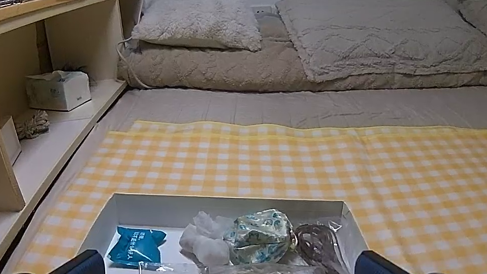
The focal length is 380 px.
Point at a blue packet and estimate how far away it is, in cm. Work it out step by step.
Location: (135, 244)
Edge pixels: (115, 244), (159, 251)
Apparent size = sqrt((159 - 115)^2 + (251 - 244)^2) = 45 px
Physical size ≈ 5.5 cm
Depth = focal length * physical size / apparent size = 380 * 5.5 / 45 = 46.4 cm
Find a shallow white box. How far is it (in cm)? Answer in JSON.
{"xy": [57, 91], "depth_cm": 84.8}
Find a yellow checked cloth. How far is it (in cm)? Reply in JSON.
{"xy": [432, 196], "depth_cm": 56.3}
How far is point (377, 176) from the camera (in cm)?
63.9
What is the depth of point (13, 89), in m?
0.846
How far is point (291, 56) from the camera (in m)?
1.072
